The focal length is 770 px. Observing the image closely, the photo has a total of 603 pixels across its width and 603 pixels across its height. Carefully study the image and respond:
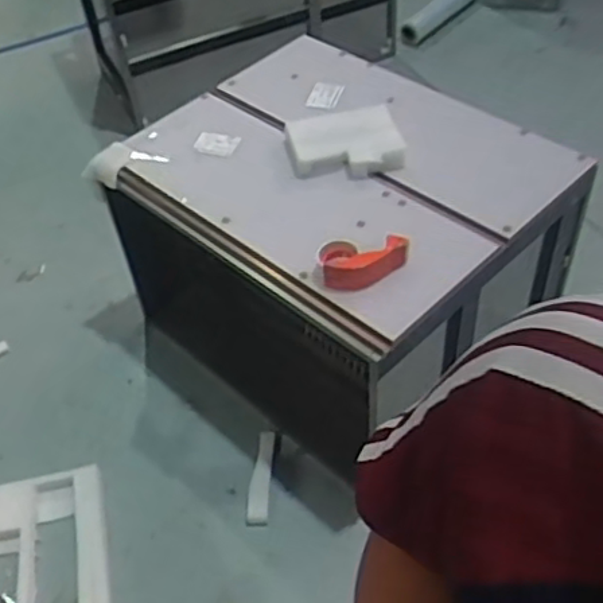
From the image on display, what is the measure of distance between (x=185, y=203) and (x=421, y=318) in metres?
0.59

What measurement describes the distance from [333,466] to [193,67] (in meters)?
1.44

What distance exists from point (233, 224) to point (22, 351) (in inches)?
34.95

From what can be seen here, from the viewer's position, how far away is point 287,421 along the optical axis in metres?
1.88

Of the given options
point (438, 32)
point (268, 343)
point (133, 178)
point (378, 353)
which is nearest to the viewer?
point (378, 353)

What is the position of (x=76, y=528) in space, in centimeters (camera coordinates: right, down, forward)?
(-51.9, 52.2, 174.0)

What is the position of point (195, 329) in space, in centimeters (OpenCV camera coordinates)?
(-28.2, 7.4, 203.7)

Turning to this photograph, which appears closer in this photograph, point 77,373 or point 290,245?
point 290,245

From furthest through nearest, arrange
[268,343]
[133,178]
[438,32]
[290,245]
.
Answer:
[438,32] > [268,343] > [133,178] > [290,245]

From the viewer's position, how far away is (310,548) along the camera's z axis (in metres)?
1.68

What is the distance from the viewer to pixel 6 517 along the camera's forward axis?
5.776 ft

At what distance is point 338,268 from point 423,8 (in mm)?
1707

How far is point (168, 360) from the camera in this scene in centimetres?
203.6

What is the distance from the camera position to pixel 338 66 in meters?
1.88

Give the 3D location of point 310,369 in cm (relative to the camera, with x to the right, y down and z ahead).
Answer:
(2.2, 17.1, 192.8)

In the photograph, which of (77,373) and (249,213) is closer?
(249,213)

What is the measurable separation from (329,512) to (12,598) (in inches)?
28.68

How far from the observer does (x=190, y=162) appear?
172.4 centimetres

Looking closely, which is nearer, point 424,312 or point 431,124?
point 424,312

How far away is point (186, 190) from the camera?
1.67 meters

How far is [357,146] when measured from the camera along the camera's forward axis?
1648 millimetres

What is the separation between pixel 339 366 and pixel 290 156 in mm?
548

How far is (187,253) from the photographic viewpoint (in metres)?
2.04
